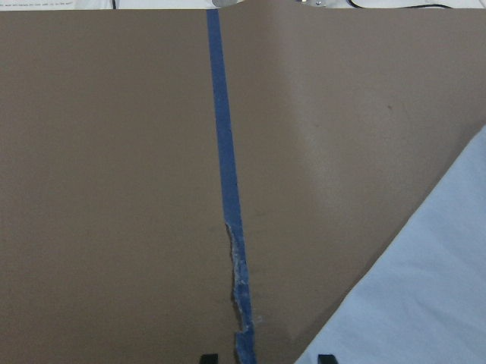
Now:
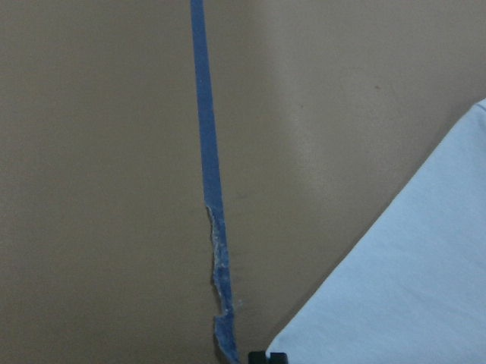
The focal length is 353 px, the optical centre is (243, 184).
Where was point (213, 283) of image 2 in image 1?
[233, 299]
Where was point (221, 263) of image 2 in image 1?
[241, 280]
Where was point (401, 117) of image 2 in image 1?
[414, 137]
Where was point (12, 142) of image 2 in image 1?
[39, 160]
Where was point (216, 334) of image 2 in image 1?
[236, 349]
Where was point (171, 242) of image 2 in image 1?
[192, 258]
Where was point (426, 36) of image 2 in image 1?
[437, 57]
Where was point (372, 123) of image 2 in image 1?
[386, 142]
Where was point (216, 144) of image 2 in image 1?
[235, 163]
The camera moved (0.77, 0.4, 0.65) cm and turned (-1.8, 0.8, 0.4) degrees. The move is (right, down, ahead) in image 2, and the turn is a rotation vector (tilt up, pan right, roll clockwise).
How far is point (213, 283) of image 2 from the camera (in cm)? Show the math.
Same point in image 1: (233, 299)
Lens distortion: small
Corrected for the turn = (233, 299) rotated by (1.8, -0.8, -0.4) degrees = (229, 287)
Shift in x = 229 - 213 = 16 px
Pixels from centre = 229 - 243 = -14 px
Depth = (focal length * move right - pixels from centre * move ahead) / shift = (353 * 0.77 - (-14) * 0.65) / 16 = (271.81 - (-9.1)) / 16 = 280.91 / 16 = 17.6 cm
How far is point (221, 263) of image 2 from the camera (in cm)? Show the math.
Same point in image 1: (241, 280)
Lens distortion: small
Corrected for the turn = (241, 280) rotated by (1.8, -0.8, -0.4) degrees = (237, 268)
Shift in x = 237 - 221 = 16 px
Pixels from centre = 237 - 243 = -6 px
Depth = (focal length * move right - pixels from centre * move ahead) / shift = (353 * 0.77 - (-6) * 0.65) / 16 = (271.81 - (-3.9)) / 16 = 275.71 / 16 = 17.2 cm
